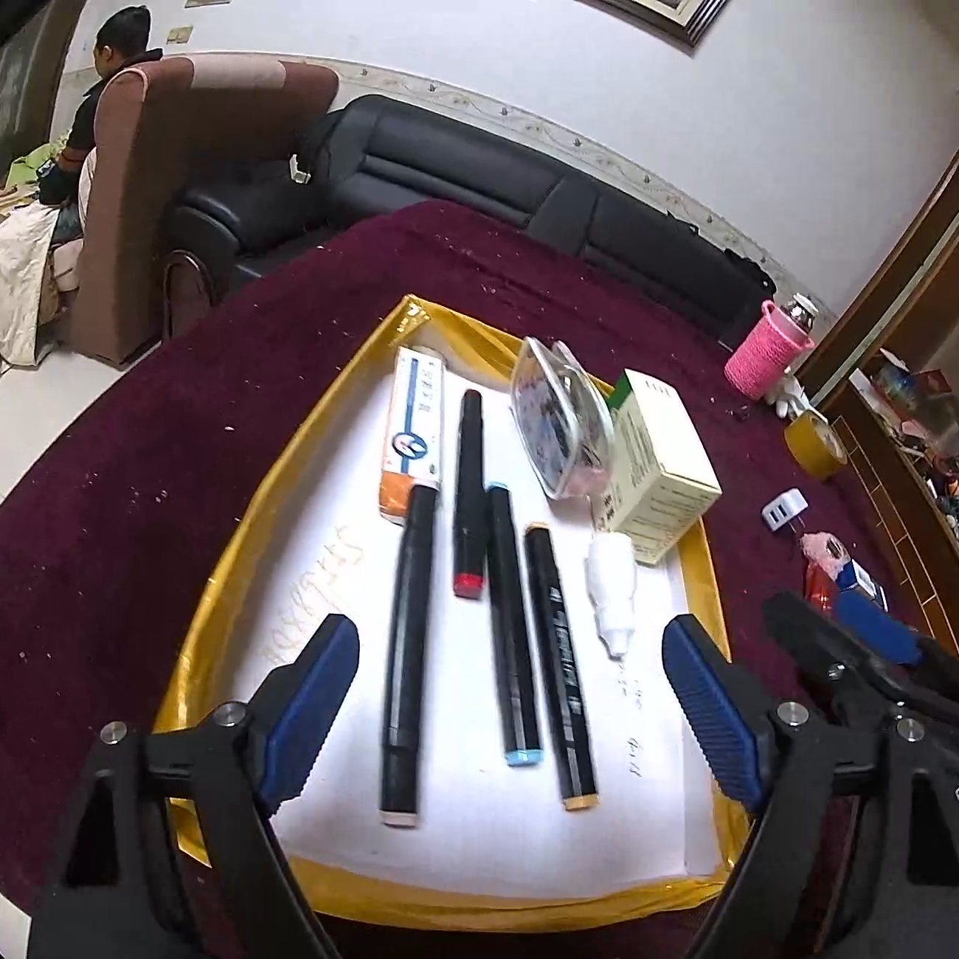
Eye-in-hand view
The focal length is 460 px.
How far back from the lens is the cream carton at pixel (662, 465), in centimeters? 22.3 cm.
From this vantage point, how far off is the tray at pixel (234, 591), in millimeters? 130 mm.
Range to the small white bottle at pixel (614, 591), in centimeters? 22.5 cm.
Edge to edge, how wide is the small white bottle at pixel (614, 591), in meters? 0.024 m.
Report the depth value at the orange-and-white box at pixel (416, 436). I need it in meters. 0.233 m.
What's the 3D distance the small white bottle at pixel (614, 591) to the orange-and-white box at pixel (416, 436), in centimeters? 13.0 cm.
